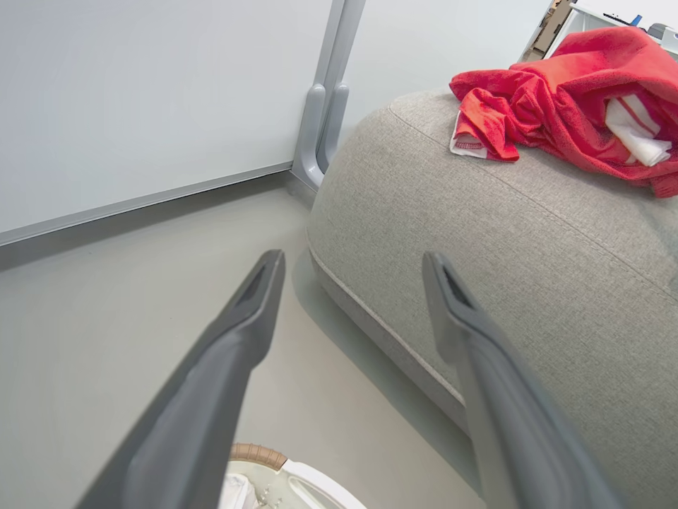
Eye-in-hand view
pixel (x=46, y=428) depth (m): 0.341
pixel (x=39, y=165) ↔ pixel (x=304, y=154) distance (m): 0.428
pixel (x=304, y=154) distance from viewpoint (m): 0.692
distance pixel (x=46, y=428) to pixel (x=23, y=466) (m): 0.036
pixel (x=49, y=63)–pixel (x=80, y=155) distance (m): 0.110
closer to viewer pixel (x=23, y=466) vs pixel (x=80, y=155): pixel (x=23, y=466)
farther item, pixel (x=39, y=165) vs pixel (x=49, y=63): pixel (x=39, y=165)
